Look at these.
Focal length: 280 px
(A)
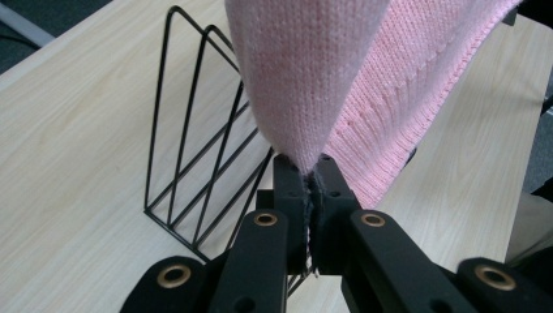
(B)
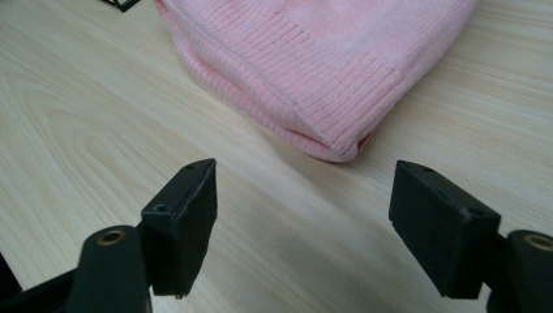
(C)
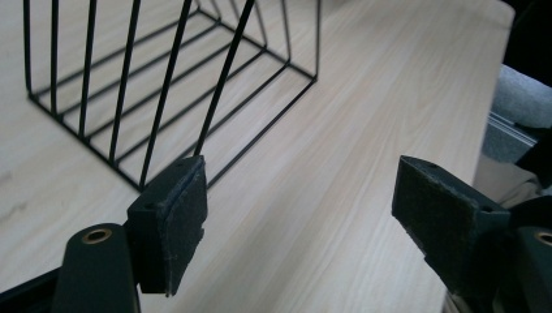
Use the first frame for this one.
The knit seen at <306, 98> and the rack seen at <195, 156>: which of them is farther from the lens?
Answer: I'd go with the rack.
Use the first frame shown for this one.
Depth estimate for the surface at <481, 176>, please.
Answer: The surface at <481, 176> sits about 13.2 inches away.
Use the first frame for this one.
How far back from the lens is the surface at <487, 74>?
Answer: That's 16.3 inches.
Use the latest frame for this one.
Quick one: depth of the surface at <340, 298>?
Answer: About 7.1 inches from the camera.
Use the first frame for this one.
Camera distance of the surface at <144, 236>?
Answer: Approximately 10.8 inches.
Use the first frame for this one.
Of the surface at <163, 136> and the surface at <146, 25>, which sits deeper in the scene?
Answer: The surface at <146, 25> is more distant.
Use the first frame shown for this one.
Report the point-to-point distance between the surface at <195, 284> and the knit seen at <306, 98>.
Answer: Just about 2.3 inches.
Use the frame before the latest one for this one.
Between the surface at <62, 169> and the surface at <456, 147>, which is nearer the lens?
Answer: Going with the surface at <456, 147>.
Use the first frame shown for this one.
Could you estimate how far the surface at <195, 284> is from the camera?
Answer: It's roughly 2.1 inches from the lens.
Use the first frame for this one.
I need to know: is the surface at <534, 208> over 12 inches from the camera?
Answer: Yes.
